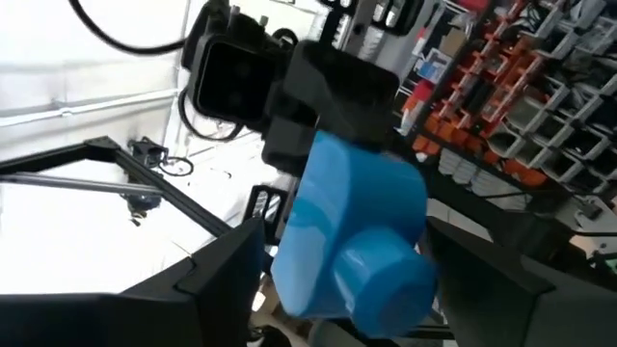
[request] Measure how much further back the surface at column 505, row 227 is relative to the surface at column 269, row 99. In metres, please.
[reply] The surface at column 505, row 227 is 0.3 m farther back.
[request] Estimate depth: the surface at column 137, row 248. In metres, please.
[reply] Looks like 3.2 m.
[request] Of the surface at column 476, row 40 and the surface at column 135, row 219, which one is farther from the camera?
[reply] Looks like the surface at column 135, row 219.
